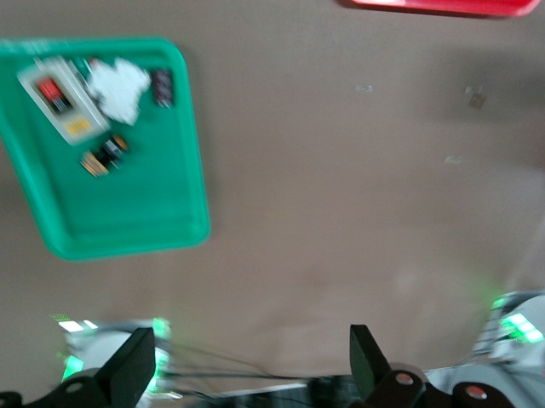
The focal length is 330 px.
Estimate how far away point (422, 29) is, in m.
0.525
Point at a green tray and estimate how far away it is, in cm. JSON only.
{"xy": [128, 212], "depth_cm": 56.5}
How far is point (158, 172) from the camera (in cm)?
54.3
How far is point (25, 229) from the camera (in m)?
0.548
